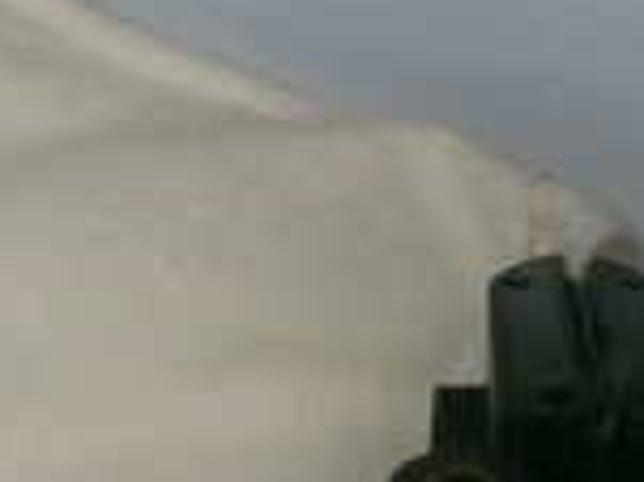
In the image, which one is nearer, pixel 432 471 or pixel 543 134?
pixel 432 471

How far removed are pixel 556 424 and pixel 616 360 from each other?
0.034 ft

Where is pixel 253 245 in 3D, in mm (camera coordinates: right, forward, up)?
(-9, 141, -1)

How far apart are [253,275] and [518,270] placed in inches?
1.78

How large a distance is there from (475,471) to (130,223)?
0.281ft

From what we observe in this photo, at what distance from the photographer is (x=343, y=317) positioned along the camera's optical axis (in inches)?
5.24

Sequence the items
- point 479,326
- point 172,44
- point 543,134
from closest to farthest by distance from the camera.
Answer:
point 479,326 → point 543,134 → point 172,44

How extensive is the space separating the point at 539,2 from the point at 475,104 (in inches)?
0.93

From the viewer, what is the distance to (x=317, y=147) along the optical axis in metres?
0.148

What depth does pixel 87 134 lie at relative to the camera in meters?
0.155

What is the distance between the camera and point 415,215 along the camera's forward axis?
13.9 cm

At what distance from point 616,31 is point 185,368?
0.284 feet

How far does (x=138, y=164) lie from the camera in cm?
15.1

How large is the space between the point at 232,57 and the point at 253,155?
0.80 inches

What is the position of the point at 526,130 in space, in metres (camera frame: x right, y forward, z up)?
(0.032, 0.143, 0.017)

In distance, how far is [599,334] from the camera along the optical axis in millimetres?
89

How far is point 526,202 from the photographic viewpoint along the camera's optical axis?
0.130 m

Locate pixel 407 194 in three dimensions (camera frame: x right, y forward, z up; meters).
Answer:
(0.013, 0.141, 0.007)

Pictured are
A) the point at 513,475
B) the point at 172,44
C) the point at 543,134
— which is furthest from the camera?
the point at 172,44

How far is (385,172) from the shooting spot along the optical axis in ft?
0.470

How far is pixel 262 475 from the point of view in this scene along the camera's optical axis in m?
0.124

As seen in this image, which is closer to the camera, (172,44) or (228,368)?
(228,368)
